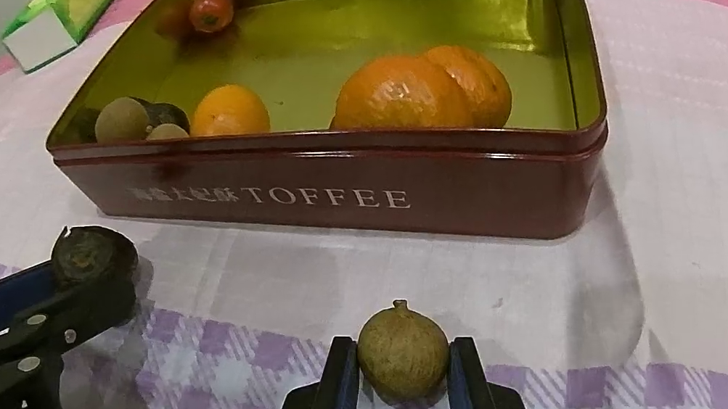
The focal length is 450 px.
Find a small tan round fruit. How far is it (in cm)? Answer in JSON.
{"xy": [401, 351], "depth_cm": 11.0}
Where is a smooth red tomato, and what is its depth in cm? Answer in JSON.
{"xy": [212, 10], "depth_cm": 24.6}
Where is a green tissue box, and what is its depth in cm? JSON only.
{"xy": [62, 14], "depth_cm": 30.3}
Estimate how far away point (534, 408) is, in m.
0.122
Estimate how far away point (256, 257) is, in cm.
16.6
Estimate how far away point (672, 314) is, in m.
0.126
